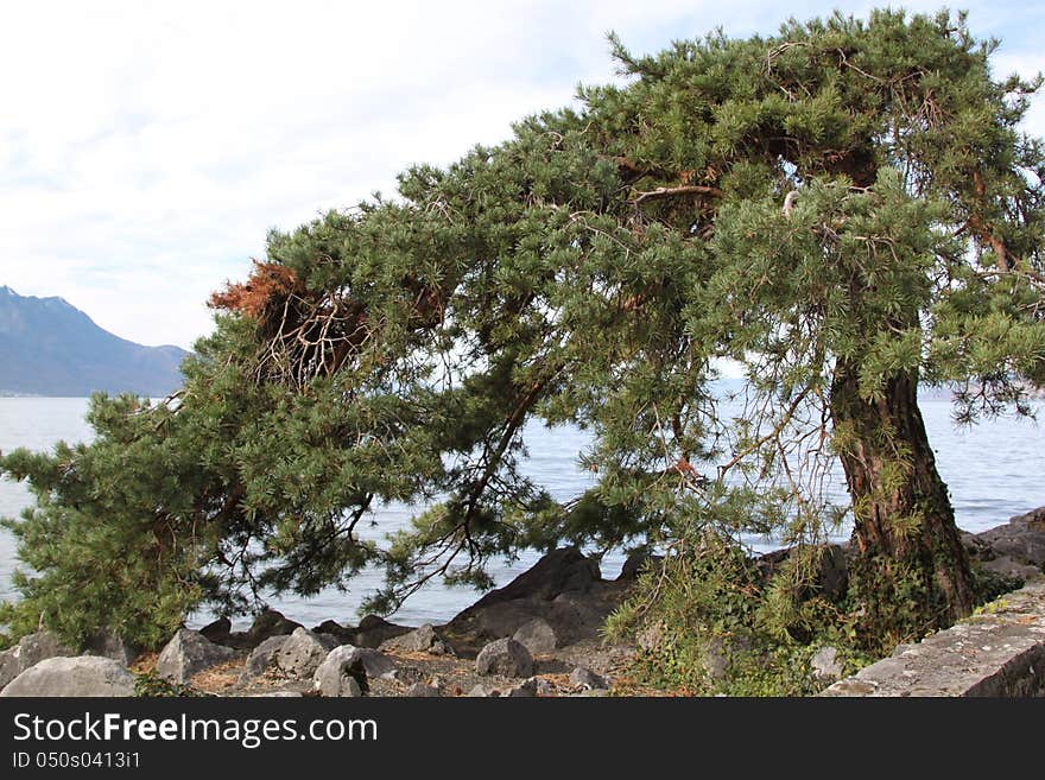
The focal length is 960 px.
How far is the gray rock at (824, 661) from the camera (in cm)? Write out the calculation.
Opposite edges: (826, 646), (826, 681)
True size ≈ 22.6 cm
Size in the image = 681 - 646 = 35 px
Distance from the camera = focal length × true size / size in the image = 960 × 22.6 / 35 = 619.9 cm
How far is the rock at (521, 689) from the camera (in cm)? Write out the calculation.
Opposite edges: (506, 694), (538, 693)
True size ≈ 19.2 cm
Size in the image = √((538 - 506)² + (694 - 693)²) = 32 px
Distance from the camera = focal length × true size / size in the image = 960 × 19.2 / 32 = 576.0 cm
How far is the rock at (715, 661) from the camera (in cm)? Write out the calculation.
Opposite edges: (716, 638), (716, 679)
True size ≈ 26.5 cm
Size in the image = 679 - 638 = 41 px
Distance from the camera = focal length × true size / size in the image = 960 × 26.5 / 41 = 620.5 cm
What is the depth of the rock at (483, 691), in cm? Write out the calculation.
Opposite edges: (466, 693), (501, 694)
True size ≈ 21.3 cm
Size in the image = √((501 - 466)² + (694 - 693)²) = 35 px
Distance from the camera = focal length × true size / size in the image = 960 × 21.3 / 35 = 584.2 cm
